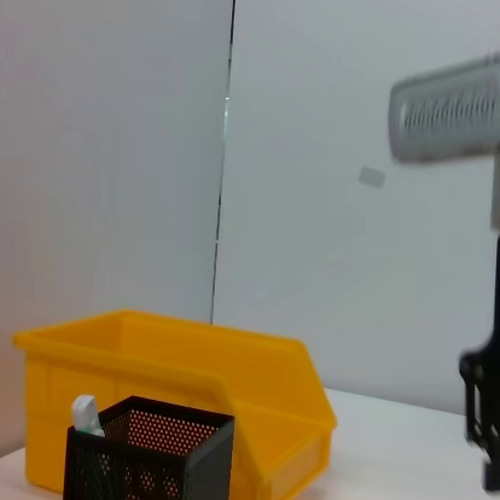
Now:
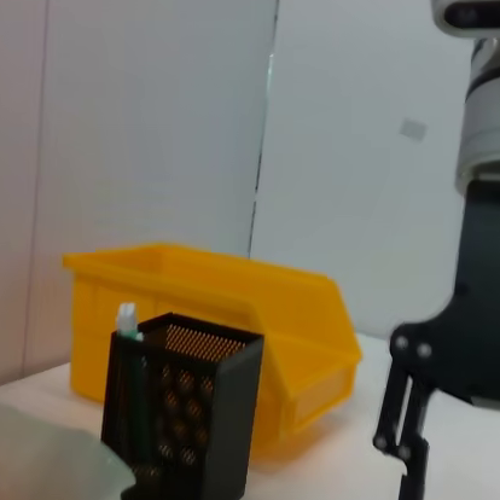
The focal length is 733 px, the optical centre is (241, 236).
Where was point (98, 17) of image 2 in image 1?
[43, 81]
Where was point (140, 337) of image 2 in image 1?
[100, 432]
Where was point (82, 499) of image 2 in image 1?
out of view
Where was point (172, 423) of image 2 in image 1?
out of view
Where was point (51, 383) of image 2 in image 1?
[5, 473]
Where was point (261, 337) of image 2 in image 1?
[231, 419]
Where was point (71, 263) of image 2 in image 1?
[23, 344]
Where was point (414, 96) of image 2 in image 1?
[371, 144]
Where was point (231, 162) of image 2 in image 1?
[189, 219]
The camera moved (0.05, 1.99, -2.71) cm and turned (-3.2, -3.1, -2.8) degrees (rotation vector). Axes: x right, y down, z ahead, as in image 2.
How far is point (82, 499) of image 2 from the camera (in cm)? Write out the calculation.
In image 1: out of view, so can't triangulate
Estimated depth ~ 39.5 cm
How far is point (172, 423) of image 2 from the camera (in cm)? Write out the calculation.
In image 1: out of view, so can't triangulate
Estimated depth ~ 42.3 cm
